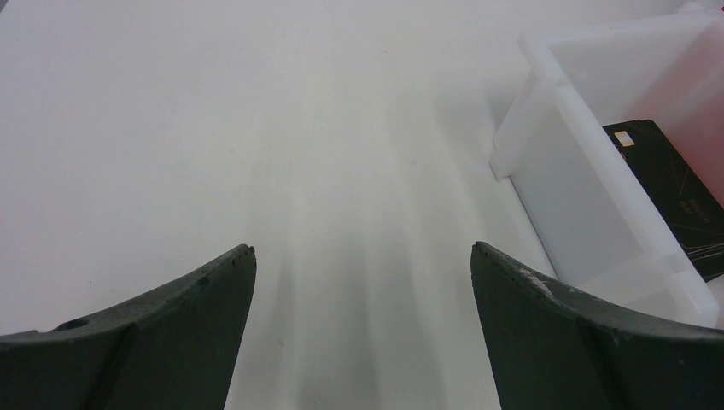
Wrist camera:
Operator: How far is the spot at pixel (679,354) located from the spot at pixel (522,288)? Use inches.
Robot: They're about 1.9 inches apart.
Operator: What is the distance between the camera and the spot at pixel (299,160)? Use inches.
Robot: Maybe 9.4 inches.
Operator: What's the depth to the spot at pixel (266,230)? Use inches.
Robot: 8.5 inches.
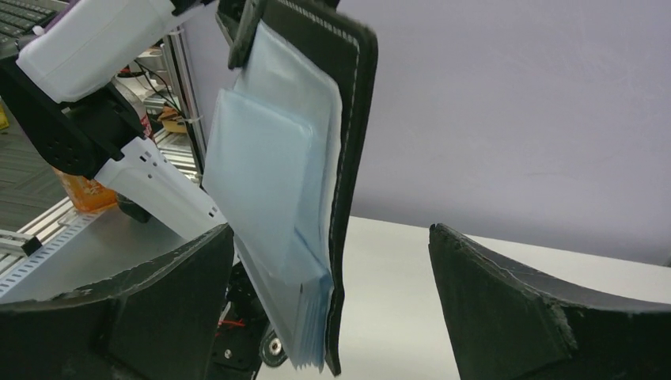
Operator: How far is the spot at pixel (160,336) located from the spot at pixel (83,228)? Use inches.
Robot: They're about 31.0 inches apart.
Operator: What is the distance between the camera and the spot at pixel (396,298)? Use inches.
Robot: Maybe 23.0 inches.
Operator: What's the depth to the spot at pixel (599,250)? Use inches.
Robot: 27.7 inches.
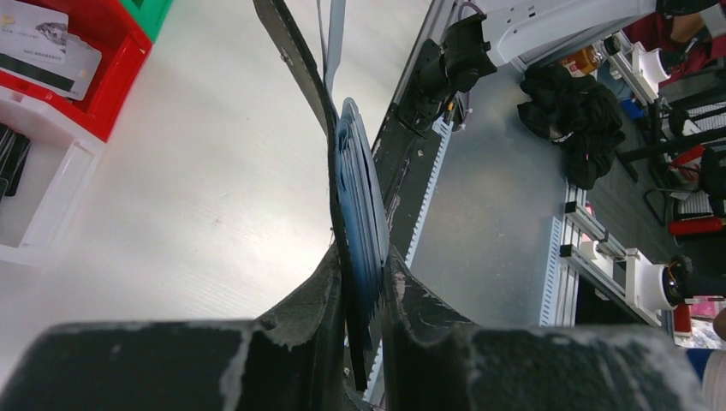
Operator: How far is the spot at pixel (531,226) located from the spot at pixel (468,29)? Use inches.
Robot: They're about 16.7 inches apart.
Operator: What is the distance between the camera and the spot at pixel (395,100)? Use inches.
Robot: Maybe 24.0 inches.
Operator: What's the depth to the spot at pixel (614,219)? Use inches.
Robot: 119.6 inches.
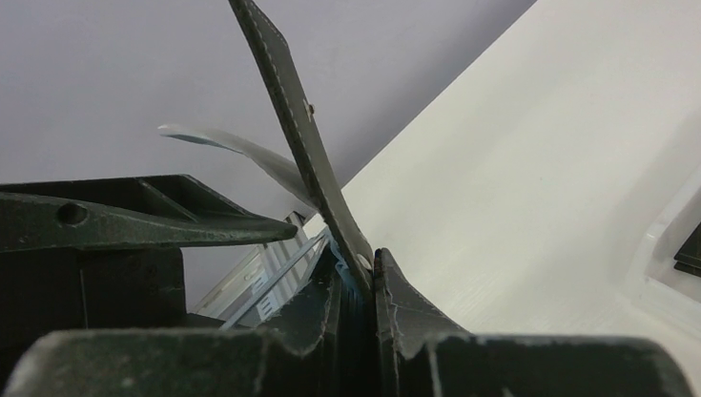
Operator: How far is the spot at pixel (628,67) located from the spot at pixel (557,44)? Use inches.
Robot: They're about 4.1 inches apart.
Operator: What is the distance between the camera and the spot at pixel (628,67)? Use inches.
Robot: Maybe 18.7 inches.
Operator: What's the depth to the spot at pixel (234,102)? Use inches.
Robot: 22.1 inches.
